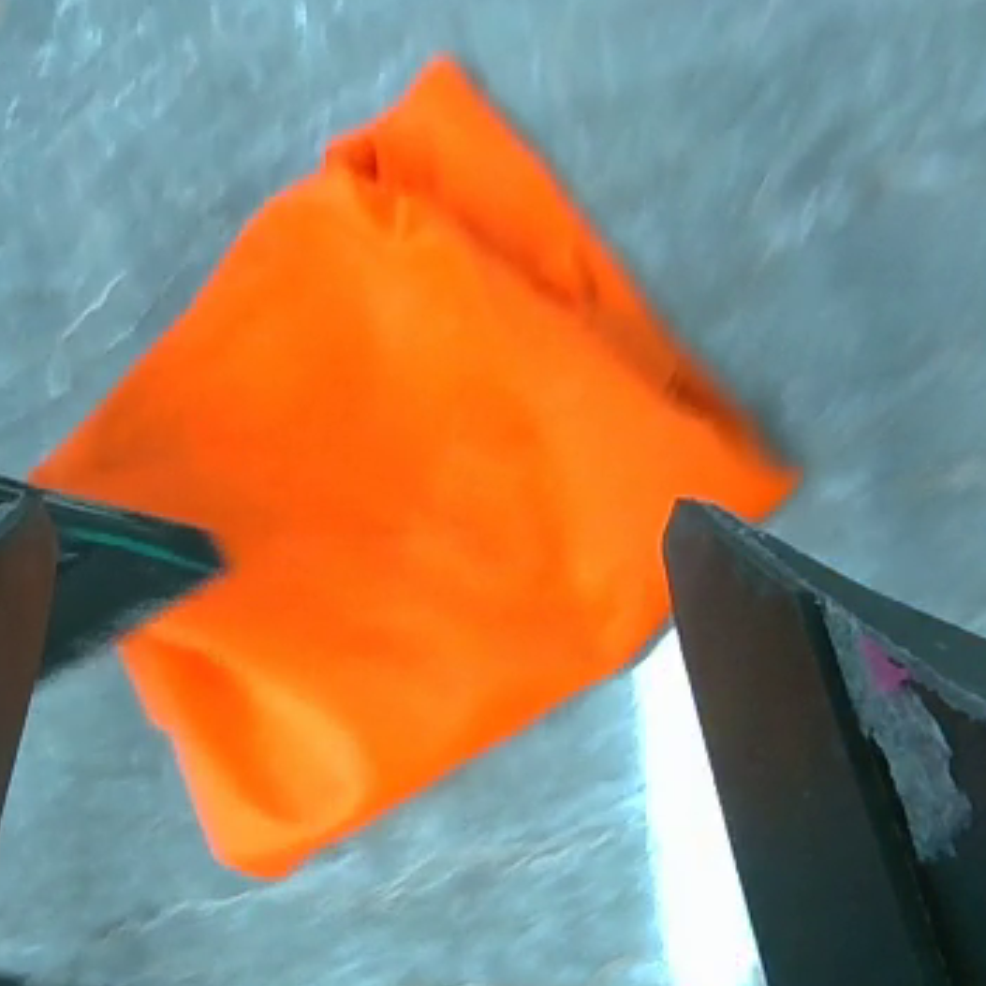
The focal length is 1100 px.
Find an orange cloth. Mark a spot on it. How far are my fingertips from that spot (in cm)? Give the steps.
Where the fingertips would meet: at (356, 533), depth: about 14.9 cm
Orange cloth: at (428, 419), depth: about 35.7 cm
Ahead = object depth - fingertip depth = 35.7 - 14.9 = 20.8 cm
Right of the fingertips: about 2.0 cm
Down from the fingertips: about -0.8 cm
Distance = sqrt(ahead^2 + right^2 + down^2) = sqrt(20.8^2 + 2.0^2 + (-0.8)^2) = 20.9 cm
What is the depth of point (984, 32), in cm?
30.4
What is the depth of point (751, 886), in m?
0.120
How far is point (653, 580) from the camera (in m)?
0.318
